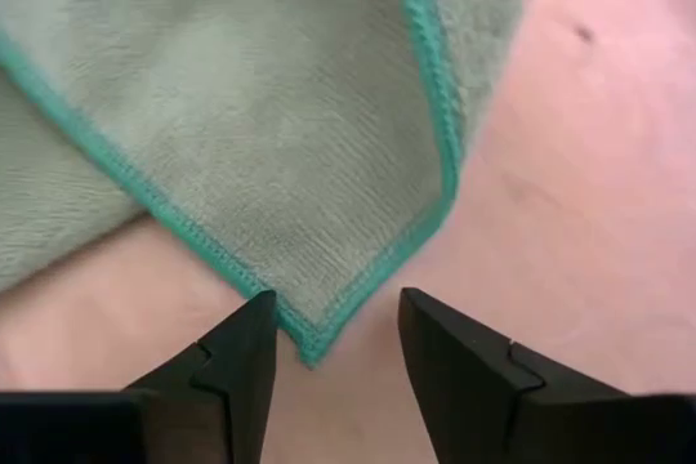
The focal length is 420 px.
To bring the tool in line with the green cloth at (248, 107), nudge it left.
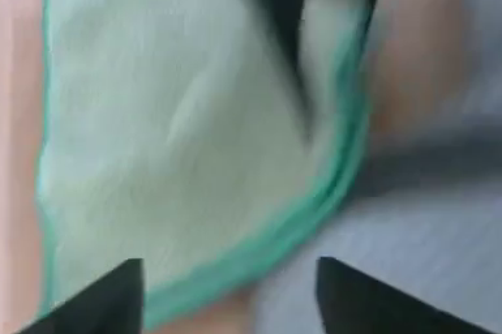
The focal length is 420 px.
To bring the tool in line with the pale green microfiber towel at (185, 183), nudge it left.
